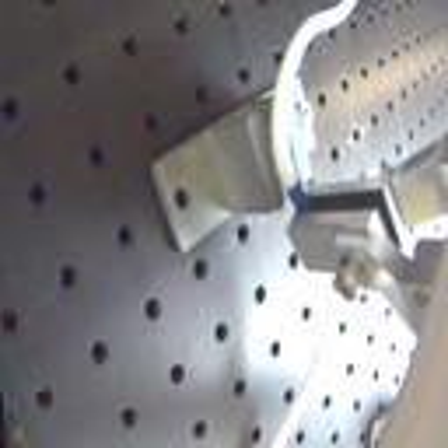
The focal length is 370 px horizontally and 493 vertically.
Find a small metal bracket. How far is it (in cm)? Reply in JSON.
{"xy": [218, 173], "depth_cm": 15.6}
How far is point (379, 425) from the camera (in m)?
0.244
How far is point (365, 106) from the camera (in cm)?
22.5
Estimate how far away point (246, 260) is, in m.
0.170
